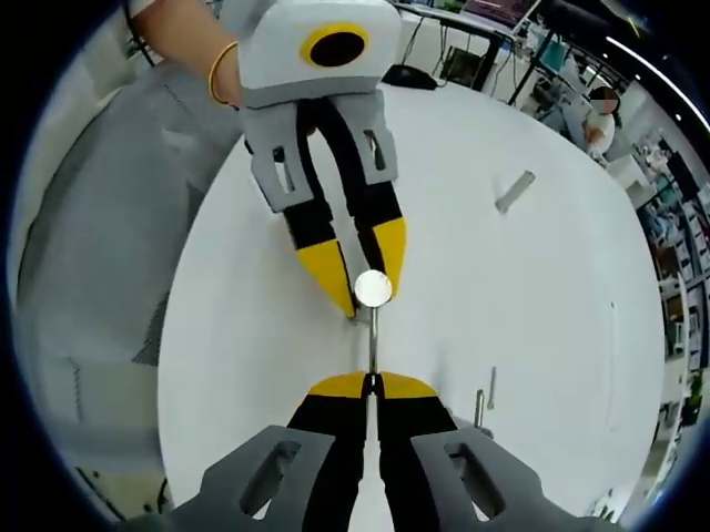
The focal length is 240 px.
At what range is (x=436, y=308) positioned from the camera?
0.187 meters

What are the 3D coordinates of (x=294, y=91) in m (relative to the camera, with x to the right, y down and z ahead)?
(-0.036, -0.088, 0.087)

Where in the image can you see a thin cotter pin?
[374,339]

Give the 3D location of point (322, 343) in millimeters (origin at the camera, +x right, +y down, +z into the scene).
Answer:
(-33, 54, 167)

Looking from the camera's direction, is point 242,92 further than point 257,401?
No

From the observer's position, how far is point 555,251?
233mm

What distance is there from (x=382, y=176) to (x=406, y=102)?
0.286 meters

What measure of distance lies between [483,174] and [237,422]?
369 millimetres

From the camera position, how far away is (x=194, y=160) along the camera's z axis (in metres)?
0.197

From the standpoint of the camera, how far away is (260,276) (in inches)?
7.01

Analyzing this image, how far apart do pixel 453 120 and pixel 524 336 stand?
0.326 m

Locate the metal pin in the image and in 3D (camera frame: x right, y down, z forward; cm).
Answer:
(374, 288), at (0.4, 1.0, 12.1)

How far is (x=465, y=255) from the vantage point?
0.209 metres

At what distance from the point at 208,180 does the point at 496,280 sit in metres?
0.341

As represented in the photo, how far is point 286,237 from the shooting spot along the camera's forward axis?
19.3cm

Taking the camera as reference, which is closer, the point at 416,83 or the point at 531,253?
the point at 531,253

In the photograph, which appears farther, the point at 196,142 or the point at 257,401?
the point at 196,142

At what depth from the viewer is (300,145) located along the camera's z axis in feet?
0.351

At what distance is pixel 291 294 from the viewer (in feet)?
0.579
